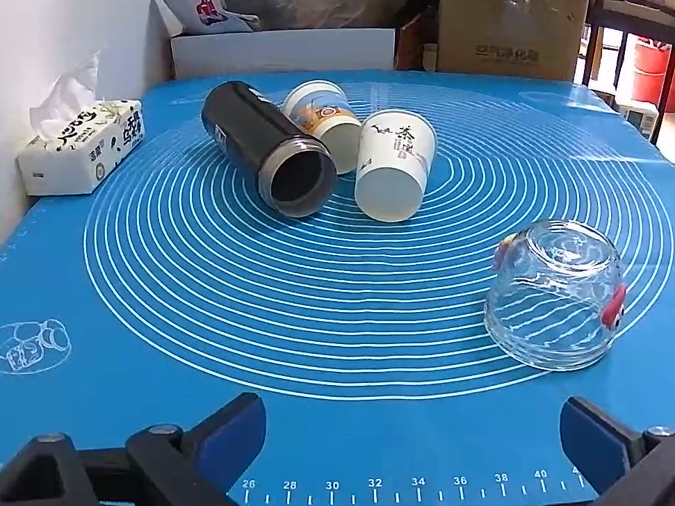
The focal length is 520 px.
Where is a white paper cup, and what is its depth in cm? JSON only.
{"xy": [398, 140], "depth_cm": 39.1}
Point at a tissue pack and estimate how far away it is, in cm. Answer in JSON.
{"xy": [74, 162], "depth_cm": 39.9}
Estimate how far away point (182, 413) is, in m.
0.244
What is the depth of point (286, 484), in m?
0.218
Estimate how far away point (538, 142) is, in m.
0.553
